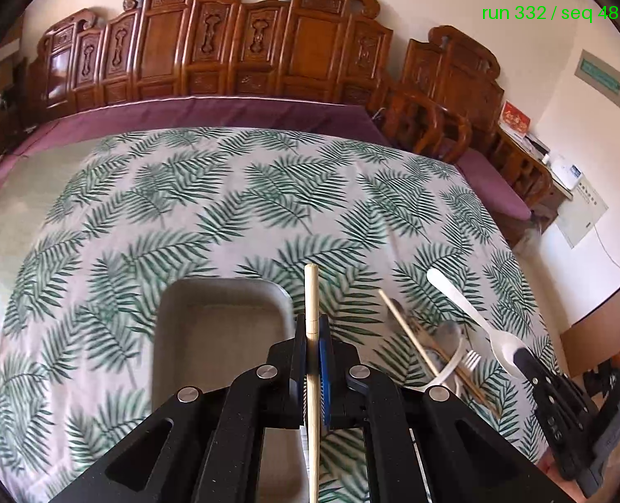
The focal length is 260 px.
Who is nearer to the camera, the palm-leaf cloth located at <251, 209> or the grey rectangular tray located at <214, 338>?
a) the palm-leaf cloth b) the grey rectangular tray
b
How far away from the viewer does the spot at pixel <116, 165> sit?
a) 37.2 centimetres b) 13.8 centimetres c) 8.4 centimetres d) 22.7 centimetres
a
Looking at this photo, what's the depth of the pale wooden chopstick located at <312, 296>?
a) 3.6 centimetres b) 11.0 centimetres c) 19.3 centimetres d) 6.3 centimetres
b
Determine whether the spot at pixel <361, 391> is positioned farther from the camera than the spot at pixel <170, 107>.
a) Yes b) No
b
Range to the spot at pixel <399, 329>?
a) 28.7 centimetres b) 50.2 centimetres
a
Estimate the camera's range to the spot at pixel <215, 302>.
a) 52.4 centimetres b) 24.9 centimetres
b
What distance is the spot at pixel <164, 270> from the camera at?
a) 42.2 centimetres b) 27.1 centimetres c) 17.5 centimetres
b
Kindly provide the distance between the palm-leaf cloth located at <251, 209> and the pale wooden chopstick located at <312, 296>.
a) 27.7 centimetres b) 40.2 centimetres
a
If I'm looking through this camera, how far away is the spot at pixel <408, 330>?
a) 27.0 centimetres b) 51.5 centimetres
a
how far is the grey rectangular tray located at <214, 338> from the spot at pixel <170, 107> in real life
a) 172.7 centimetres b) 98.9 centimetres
b
